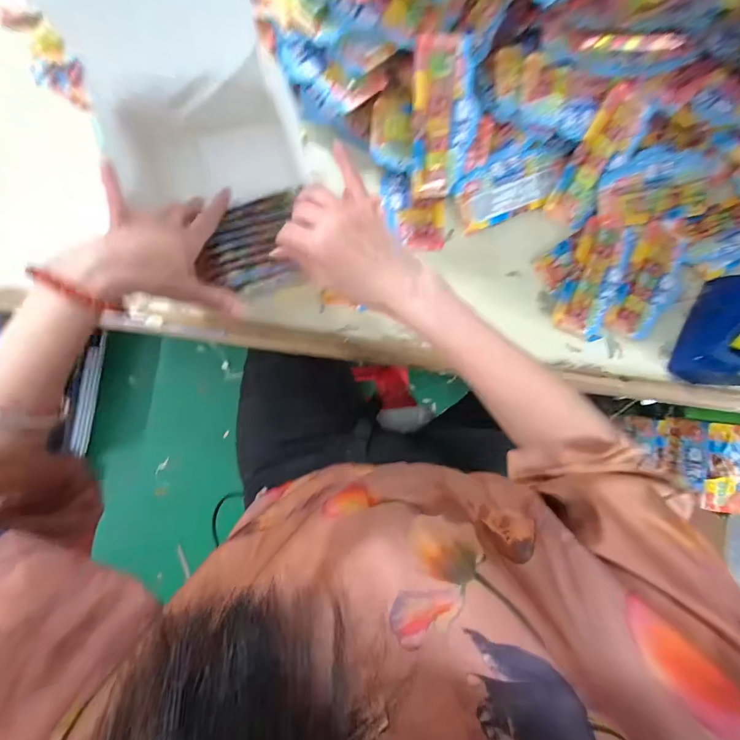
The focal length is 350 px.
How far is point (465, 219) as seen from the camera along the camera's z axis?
445 millimetres

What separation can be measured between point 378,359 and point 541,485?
0.717 feet

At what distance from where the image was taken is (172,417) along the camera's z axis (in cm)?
102.2

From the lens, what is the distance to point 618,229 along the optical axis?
0.44 m

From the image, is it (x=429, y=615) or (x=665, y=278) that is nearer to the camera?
(x=429, y=615)

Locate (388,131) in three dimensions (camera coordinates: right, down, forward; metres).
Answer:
(0.022, -0.275, 0.399)

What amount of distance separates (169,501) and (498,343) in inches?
42.01

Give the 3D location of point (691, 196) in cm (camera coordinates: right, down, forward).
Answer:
(41.5, -22.3, 44.6)

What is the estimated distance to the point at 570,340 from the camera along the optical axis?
0.47 m

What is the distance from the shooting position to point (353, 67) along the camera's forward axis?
1.202 feet

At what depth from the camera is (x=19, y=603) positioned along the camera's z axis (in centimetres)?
17.1

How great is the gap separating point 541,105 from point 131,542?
4.282 ft

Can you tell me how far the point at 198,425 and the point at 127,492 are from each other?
267 mm

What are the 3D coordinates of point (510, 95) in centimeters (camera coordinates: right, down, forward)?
(16.3, -31.7, 40.0)

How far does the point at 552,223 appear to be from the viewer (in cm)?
45.1

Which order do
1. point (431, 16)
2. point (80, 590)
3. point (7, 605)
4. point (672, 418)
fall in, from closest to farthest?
1. point (7, 605)
2. point (80, 590)
3. point (431, 16)
4. point (672, 418)

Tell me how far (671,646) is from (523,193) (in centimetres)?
44.5

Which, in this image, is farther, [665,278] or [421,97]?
[665,278]

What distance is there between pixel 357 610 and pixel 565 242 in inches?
18.81

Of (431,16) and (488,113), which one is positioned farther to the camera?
(488,113)

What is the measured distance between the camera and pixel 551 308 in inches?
18.03

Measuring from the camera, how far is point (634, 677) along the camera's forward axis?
0.17 meters

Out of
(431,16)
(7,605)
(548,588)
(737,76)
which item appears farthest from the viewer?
(737,76)
